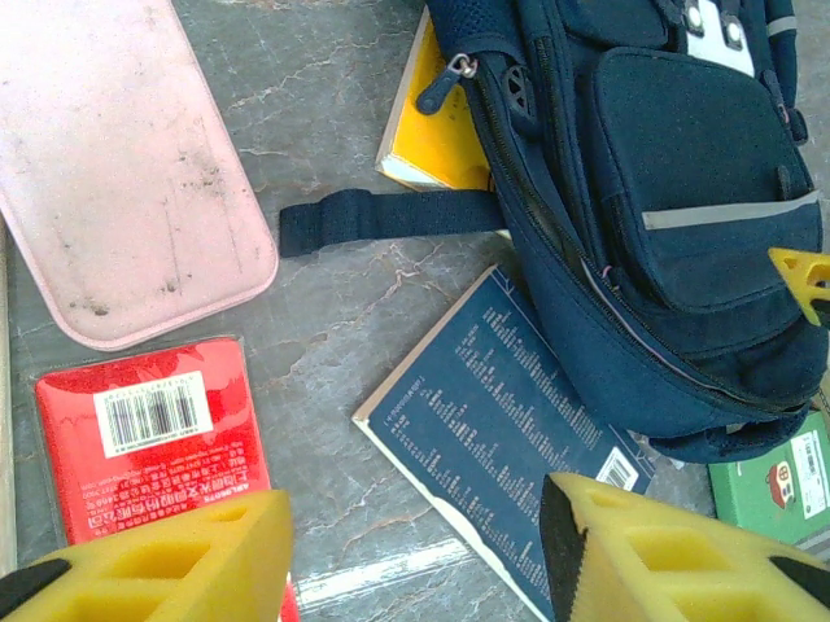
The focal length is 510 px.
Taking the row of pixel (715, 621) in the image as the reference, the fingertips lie above it.
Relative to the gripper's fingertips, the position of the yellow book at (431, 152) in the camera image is higher.
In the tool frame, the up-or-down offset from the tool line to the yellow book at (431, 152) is 3 cm up.
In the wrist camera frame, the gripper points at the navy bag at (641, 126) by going up.
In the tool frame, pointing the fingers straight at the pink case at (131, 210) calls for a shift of 11 cm to the left and 2 cm up.
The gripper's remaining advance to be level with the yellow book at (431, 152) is 22 cm.
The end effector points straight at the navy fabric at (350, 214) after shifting 3 cm to the left and 0 cm up.
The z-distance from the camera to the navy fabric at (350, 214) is 26 cm.
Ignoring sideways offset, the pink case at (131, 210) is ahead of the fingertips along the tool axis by 13 cm.
